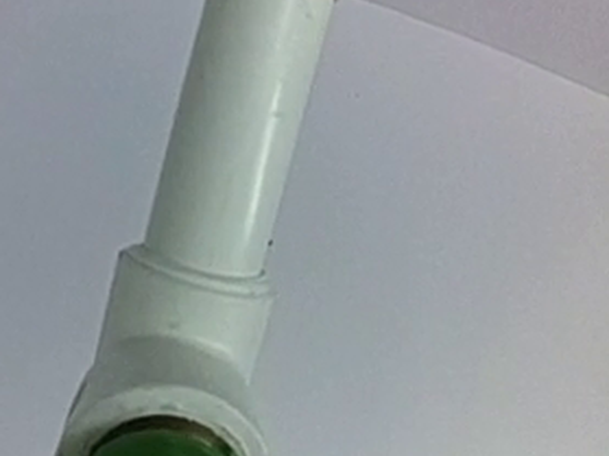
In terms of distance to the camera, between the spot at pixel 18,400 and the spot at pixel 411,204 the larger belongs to the spot at pixel 411,204.
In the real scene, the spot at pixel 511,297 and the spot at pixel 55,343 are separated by four hundred twenty-four millimetres, point to point.
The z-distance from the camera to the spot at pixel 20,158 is five hundred seventy-six millimetres.
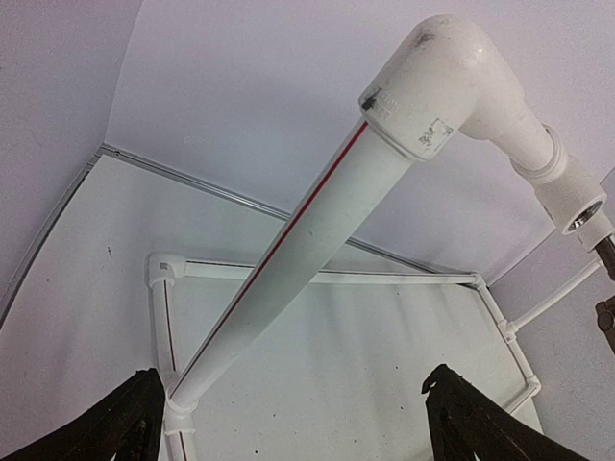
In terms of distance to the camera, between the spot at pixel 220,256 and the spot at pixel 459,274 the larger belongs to the spot at pixel 459,274.
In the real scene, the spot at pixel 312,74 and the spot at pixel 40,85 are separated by three hundred ninety-five millimetres, point to point.
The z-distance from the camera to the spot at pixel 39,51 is two hundred four millimetres.
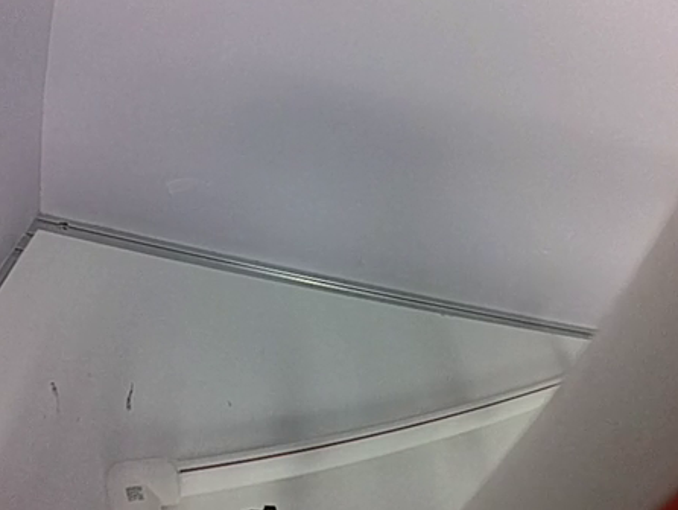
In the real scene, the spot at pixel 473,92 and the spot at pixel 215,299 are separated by three hundred thirty-four millimetres, point to point.
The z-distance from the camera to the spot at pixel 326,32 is four hundred fifty-seven millimetres.
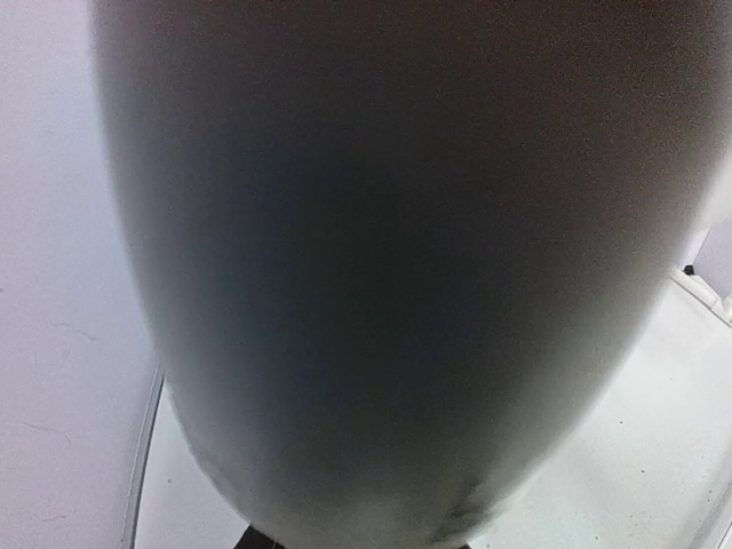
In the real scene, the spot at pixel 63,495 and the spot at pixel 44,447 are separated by forty-seven millimetres, point to point.
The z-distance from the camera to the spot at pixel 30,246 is two hundred eighteen millimetres.
